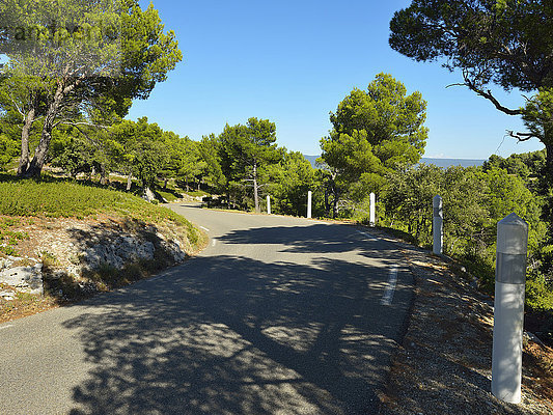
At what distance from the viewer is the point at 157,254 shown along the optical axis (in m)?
8.42

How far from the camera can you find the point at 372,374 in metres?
3.05

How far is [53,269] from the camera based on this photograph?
6.13 meters

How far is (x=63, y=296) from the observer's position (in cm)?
579

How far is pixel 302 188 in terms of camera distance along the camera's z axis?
41.6m

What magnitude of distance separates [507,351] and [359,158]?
22240 millimetres

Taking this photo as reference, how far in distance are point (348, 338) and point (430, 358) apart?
0.82 m

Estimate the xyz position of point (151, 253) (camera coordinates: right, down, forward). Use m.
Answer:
(-2.99, 1.11, 8.31)

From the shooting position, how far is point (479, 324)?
435 cm

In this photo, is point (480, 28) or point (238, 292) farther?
point (480, 28)

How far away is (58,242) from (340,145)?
2114 centimetres

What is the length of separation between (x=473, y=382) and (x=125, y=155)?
666 inches

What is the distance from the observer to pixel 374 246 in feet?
31.1

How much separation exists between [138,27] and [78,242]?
1080 cm

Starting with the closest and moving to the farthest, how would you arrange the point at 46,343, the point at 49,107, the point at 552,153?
the point at 46,343
the point at 552,153
the point at 49,107

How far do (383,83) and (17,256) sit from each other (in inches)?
1023

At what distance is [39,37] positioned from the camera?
12396 millimetres

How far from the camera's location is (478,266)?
29.0 feet

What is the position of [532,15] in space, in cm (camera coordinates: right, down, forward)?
(457, -343, 617)

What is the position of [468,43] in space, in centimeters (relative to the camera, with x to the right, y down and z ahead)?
(430, -369, 776)

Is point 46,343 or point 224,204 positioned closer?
point 46,343

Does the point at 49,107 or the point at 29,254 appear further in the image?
the point at 49,107

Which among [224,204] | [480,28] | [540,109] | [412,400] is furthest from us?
[224,204]
